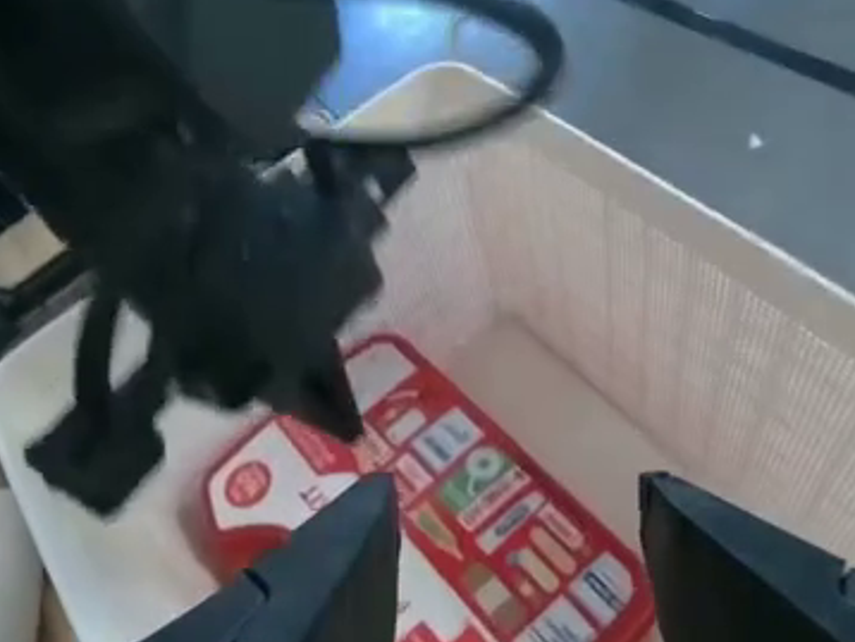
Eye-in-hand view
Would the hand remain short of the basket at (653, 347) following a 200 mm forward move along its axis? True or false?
true

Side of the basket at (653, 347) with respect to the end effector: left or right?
right

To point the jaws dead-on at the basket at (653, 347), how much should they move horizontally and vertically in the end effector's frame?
98 mm to the right, 80 mm down

